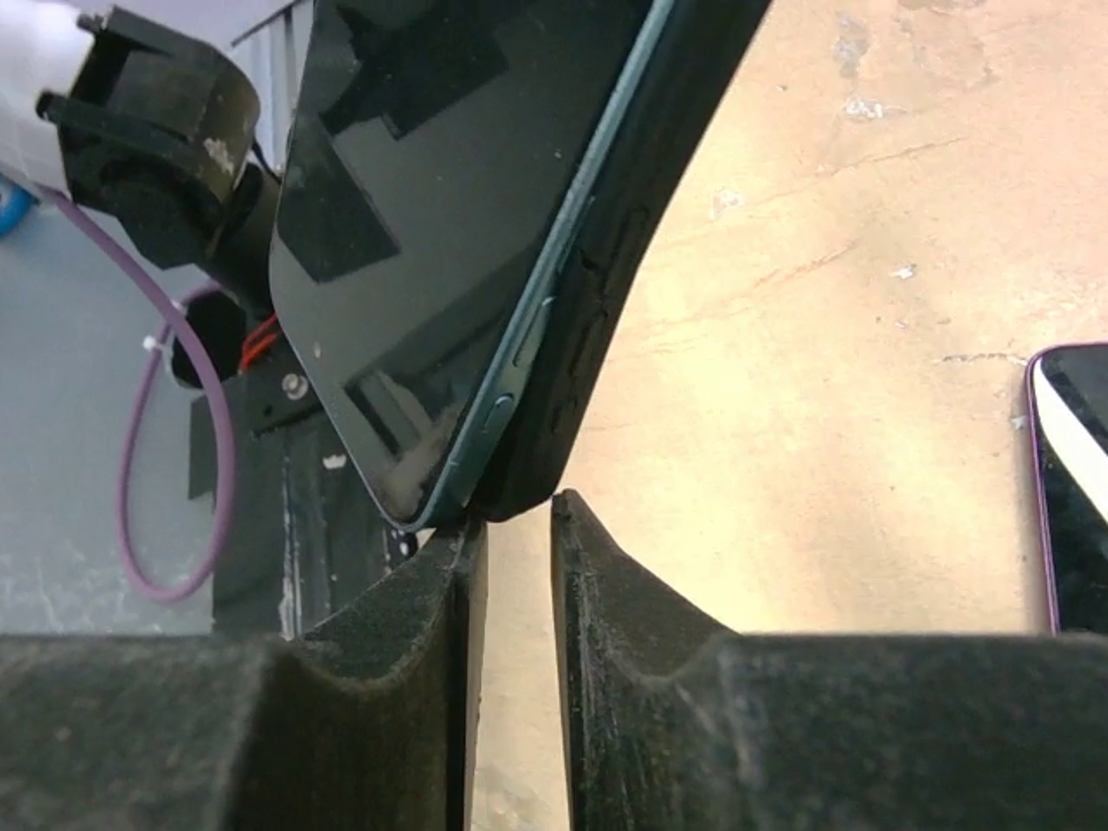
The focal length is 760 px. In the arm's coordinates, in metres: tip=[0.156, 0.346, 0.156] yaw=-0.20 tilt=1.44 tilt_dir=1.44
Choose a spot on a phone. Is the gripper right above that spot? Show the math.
Phone: at (499, 122)
Spot straight below the gripper: (518, 504)
Gap right in the picture ≈ 0.030 m (measured in the arm's xy plane; from this camera angle, the point appears left of the landing spot)
Gap up in the picture ≈ 0.025 m
Picture right, in the arm's axes = (cos(yaw), sin(yaw)) = (cos(-0.20), sin(-0.20)) = (0.980, -0.199)
Picture up, in the arm's axes = (-sin(yaw), cos(yaw)) = (0.199, 0.980)
Move = gap right · picture right + gap up · picture up = 0.030 · (0.980, -0.199) + 0.025 · (0.199, 0.980) = (0.034, 0.019) m
New position = tip + move = (0.156, 0.346) + (0.034, 0.019) = (0.190, 0.365) m
Distance to move = √(0.034² + 0.019²) = 0.039 m
Lined up (within 0.02 m)? 0.039 ≥ 0.02, so no
